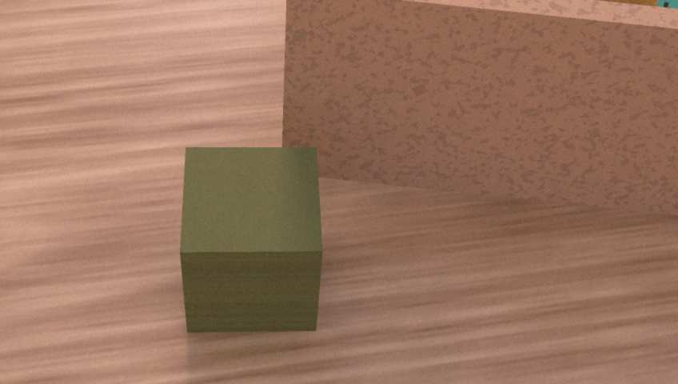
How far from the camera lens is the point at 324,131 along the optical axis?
12.50 inches

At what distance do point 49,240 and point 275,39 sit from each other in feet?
0.381

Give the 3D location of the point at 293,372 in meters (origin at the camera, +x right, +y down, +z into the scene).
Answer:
(-0.013, 0.050, 0.285)

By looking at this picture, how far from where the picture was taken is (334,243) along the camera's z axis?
0.316 meters

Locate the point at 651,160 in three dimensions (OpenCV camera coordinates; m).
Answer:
(0.096, -0.010, 0.315)

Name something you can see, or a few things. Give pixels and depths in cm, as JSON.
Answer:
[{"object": "block", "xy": [251, 239], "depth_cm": 26.8}]

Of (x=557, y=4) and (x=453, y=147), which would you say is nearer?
(x=557, y=4)

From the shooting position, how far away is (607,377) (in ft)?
0.954

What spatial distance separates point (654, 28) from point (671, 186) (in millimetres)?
66

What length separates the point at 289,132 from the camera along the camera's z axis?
31.9 cm

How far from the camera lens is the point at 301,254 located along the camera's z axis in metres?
0.267

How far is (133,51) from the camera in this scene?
36.8 centimetres

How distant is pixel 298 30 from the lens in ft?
0.944

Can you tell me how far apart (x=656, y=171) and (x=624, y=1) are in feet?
0.186

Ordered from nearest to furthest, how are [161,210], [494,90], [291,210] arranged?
[291,210]
[494,90]
[161,210]

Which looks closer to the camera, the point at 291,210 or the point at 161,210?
the point at 291,210

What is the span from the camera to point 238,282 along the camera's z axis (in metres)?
0.275

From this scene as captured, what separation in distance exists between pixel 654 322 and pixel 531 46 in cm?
9.1
